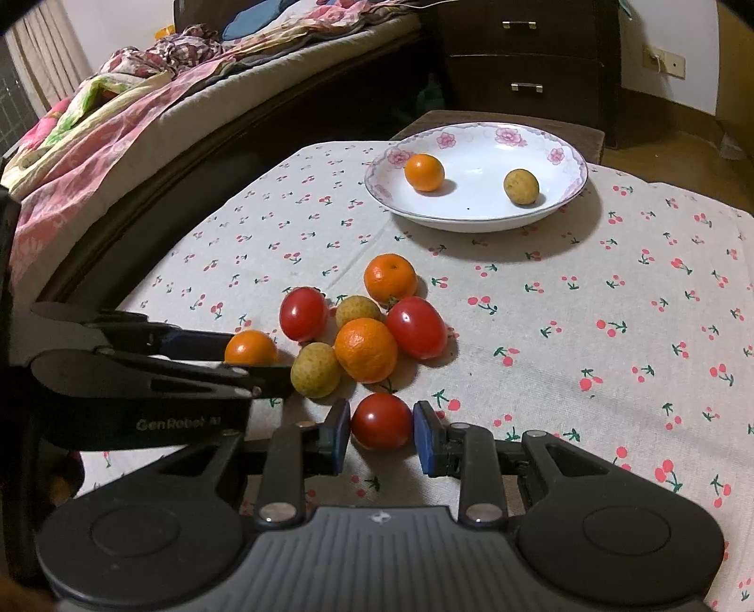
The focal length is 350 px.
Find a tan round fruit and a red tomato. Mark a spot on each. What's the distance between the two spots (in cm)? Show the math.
Tan round fruit: pixel (315, 370), depth ~ 18.0 cm
Red tomato: pixel (420, 332), depth ~ 18.1 cm
Offset in the image plane ~ 5.8 cm
Depth offset = 18.1 - 18.0 = 0.1 cm
Total distance = sqrt(offset in the image plane**2 + depth offset**2) = sqrt(5.8**2 + 0.1**2) = 5.8 cm
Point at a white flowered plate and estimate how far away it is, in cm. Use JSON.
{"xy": [477, 154], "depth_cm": 31.1}
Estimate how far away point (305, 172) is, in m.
0.394
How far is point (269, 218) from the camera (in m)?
0.340
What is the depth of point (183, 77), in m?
0.365
